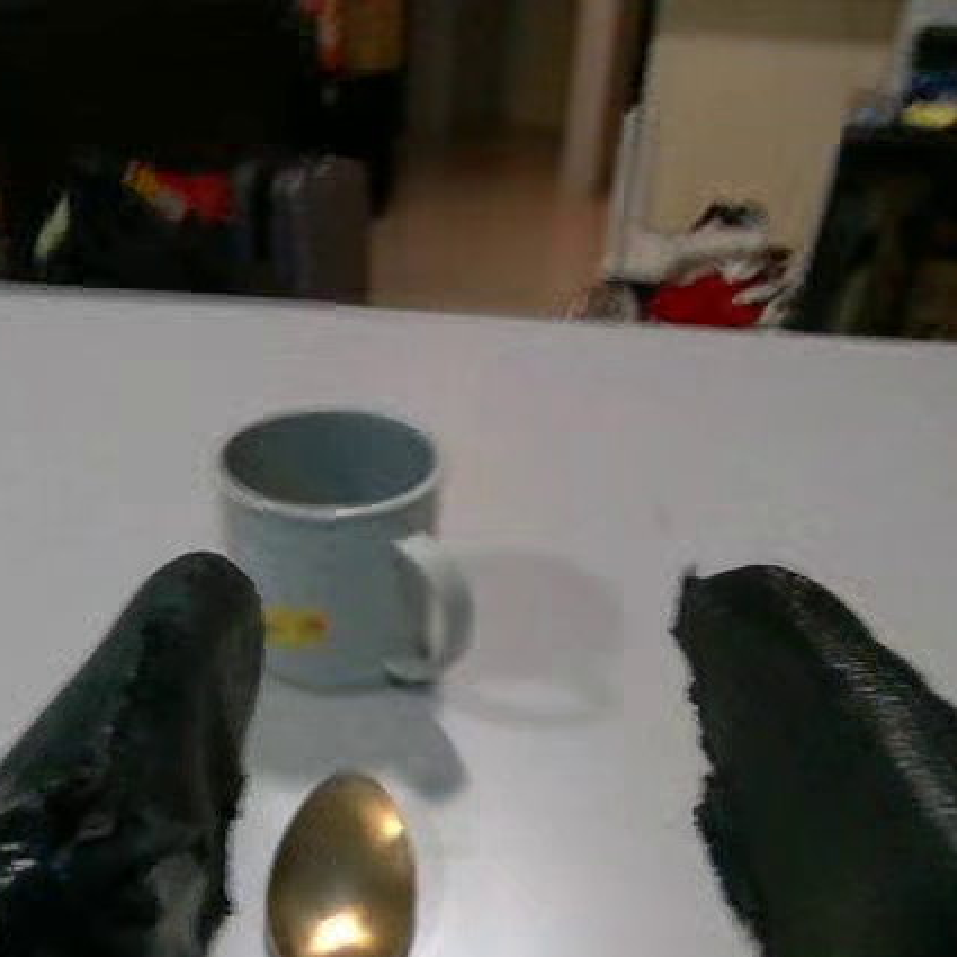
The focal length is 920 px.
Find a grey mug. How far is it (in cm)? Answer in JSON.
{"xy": [350, 602], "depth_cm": 30.4}
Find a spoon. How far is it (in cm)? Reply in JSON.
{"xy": [345, 877], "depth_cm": 24.6}
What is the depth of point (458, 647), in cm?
29.4
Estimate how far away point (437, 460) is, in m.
0.315
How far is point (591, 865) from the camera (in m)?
0.269
